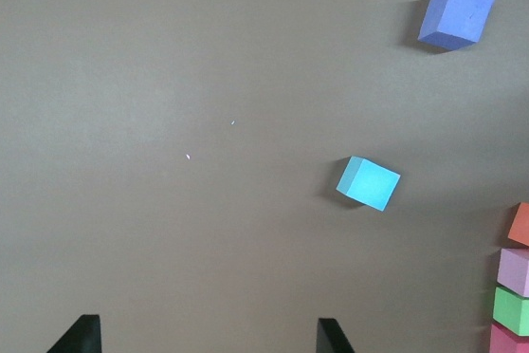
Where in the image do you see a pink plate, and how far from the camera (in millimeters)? pink plate not visible
